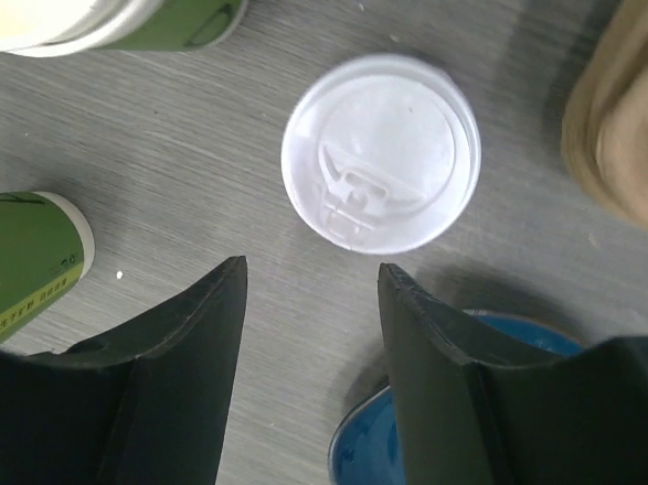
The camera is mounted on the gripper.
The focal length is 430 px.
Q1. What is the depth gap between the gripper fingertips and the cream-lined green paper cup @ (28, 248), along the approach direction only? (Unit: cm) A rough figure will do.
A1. 4 cm.

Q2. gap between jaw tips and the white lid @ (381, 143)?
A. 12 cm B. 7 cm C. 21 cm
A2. B.

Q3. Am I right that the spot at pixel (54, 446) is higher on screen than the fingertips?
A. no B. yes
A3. A.

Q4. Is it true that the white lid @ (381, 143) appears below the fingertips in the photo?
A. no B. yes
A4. A.

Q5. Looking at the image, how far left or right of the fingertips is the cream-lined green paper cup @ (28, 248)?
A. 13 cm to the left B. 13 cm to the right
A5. A.

